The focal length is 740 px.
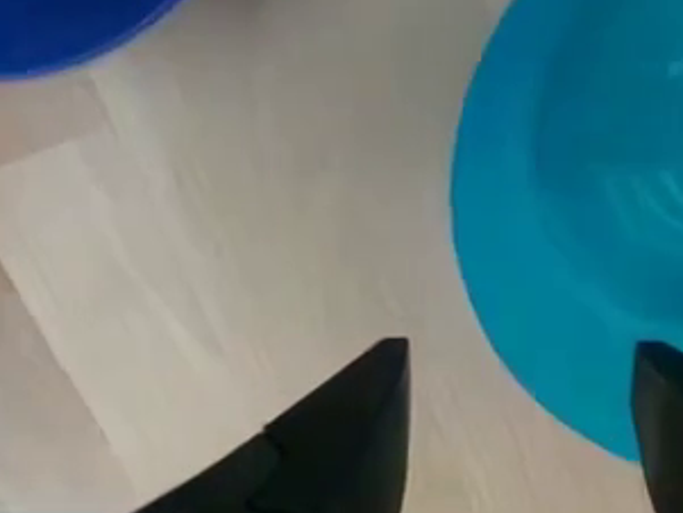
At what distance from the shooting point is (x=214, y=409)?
20.5cm

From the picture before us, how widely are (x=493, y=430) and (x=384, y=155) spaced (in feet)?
0.255

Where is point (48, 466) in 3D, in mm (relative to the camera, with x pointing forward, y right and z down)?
(223, -81, 59)

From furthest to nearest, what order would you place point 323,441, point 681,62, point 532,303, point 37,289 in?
point 37,289
point 532,303
point 681,62
point 323,441

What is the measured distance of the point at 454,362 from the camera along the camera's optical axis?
0.609 feet

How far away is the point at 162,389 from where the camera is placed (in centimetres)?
20.6

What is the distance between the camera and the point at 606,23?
0.489 ft

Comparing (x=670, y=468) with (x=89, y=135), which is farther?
(x=89, y=135)

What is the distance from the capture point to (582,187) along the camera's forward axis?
16.2cm

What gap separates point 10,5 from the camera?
16.5 cm

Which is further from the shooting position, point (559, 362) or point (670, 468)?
point (559, 362)

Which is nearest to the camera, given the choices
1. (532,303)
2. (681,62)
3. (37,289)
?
(681,62)

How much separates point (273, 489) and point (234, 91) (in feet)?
0.405

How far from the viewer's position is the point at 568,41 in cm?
15.2

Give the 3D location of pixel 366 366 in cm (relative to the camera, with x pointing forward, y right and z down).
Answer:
(9.4, 0.3, 1.4)

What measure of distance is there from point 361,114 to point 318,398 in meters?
0.096

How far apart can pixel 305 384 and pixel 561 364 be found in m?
0.067

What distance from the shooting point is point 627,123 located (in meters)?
0.155

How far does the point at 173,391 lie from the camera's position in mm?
206

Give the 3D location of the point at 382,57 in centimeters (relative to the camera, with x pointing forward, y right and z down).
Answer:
(16.3, 0.9, -4.4)

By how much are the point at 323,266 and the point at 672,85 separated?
3.60 inches

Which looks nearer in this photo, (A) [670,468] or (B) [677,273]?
(A) [670,468]

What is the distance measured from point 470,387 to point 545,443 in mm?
26
